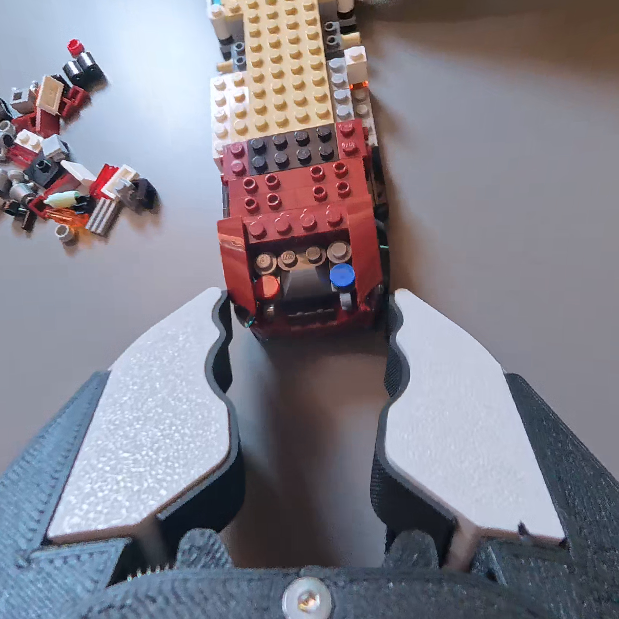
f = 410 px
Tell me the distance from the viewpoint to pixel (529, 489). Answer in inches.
Approximately 3 in.
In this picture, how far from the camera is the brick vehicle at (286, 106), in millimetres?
Approximately 165 mm.
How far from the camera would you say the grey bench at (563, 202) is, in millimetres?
Approximately 155 mm.
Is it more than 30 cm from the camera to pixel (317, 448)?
Nope.
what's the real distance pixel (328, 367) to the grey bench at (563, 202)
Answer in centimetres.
Approximately 11 cm.
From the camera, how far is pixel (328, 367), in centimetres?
Approximately 15 cm.
